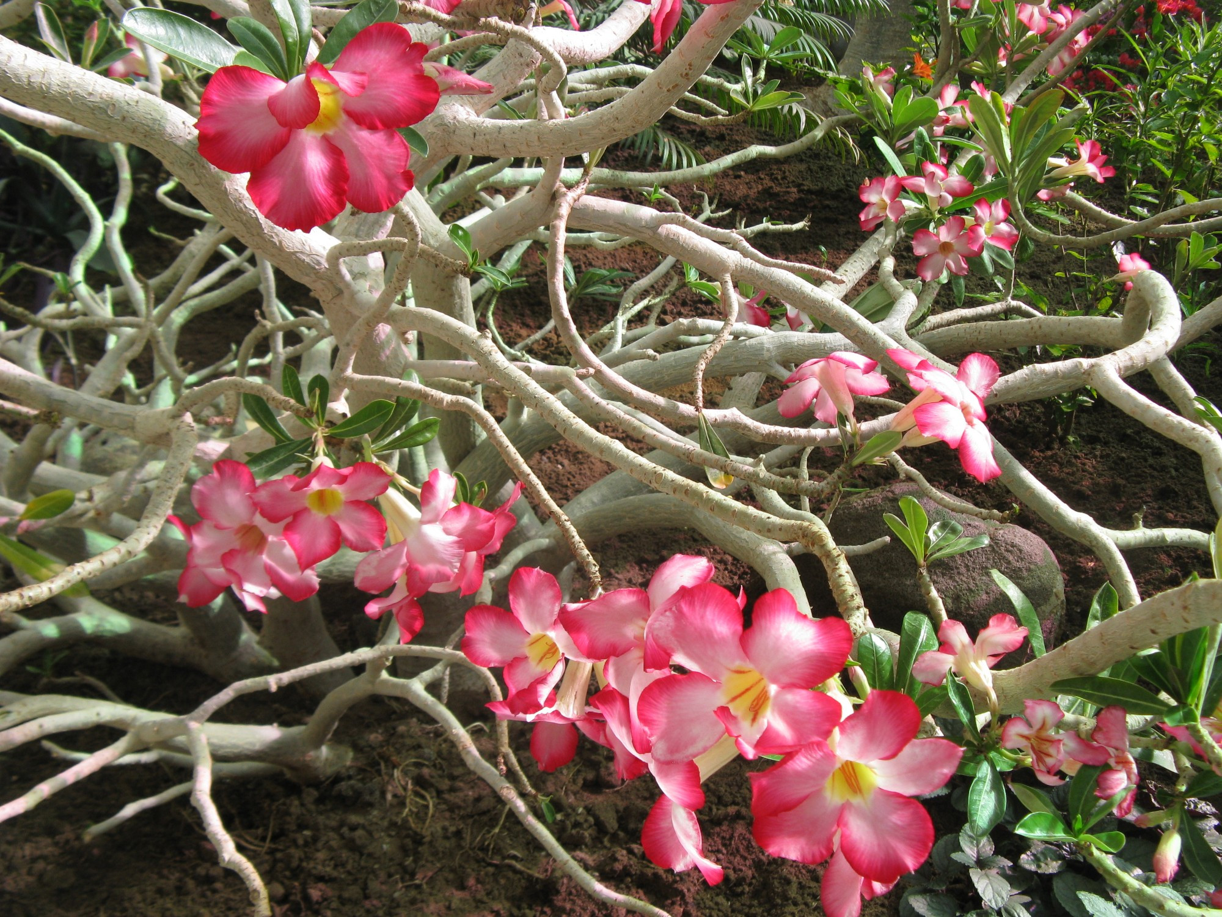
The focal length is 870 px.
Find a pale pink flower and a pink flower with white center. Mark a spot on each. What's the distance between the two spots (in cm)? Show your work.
Pale pink flower: pixel (856, 791), depth ≈ 23.8 cm
Pink flower with white center: pixel (320, 127), depth ≈ 27.1 cm
Difference in the image plane ≈ 25.1 cm
Depth difference = 27.1 - 23.8 = 3.3 cm
Total distance = √(difference in the image plane² + depth difference²) = √(25.1² + 3.3²) = 25.3 cm
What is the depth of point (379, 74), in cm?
26.3
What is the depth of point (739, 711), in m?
0.24
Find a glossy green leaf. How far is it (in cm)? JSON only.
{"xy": [179, 36], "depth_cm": 30.6}
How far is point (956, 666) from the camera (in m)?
0.34
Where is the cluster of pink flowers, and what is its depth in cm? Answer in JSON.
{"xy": [329, 521], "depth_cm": 33.0}
